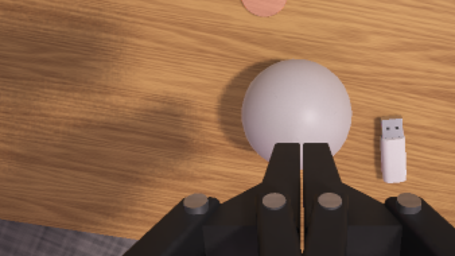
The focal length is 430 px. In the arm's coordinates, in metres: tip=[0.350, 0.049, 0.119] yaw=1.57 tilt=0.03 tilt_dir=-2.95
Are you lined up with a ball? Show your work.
Ball: at (295, 108)
Going straight down, the gripper lands at: (302, 38)
Gap right in the picture: about -0.003 m
Gap up in the picture: about -0.019 m
Picture right, in the arm's axes = (cos(yaw), sin(yaw)) = (cos(1.57), sin(1.57)) = (0.001, 1.000)
Picture up, in the arm's axes = (-sin(yaw), cos(yaw)) = (-1.000, 0.001)
Move = gap right * picture right + gap up * picture up = -0.003 * (0.001, 1.000) + (-0.019) * (-1.000, 0.001) = (0.019, -0.003) m
New position = tip + move = (0.350, 0.049) + (0.019, -0.003) = (0.369, 0.046) m
Length of the move = sqrt(0.019^2 + (-0.003)^2) = 0.019 m
Lined up (within 0.02 m)? 0.019 < 0.02, so yes
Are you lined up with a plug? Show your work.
Plug: at (392, 150)
Going straight down, the gripper lands at: (302, 38)
Gap right in the picture: about 0.052 m
Gap up in the picture: about -0.065 m
Picture right, in the arm's axes = (cos(yaw), sin(yaw)) = (cos(1.57), sin(1.57)) = (0.001, 1.000)
Picture up, in the arm's axes = (-sin(yaw), cos(yaw)) = (-1.000, 0.001)
Move = gap right * picture right + gap up * picture up = 0.052 * (0.001, 1.000) + (-0.065) * (-1.000, 0.001) = (0.065, 0.052) m
New position = tip + move = (0.350, 0.049) + (0.065, 0.052) = (0.415, 0.101) m
Length of the move = sqrt(0.065^2 + 0.052^2) = 0.083 m
Lined up (within 0.02 m)? 0.083 >= 0.02, so no
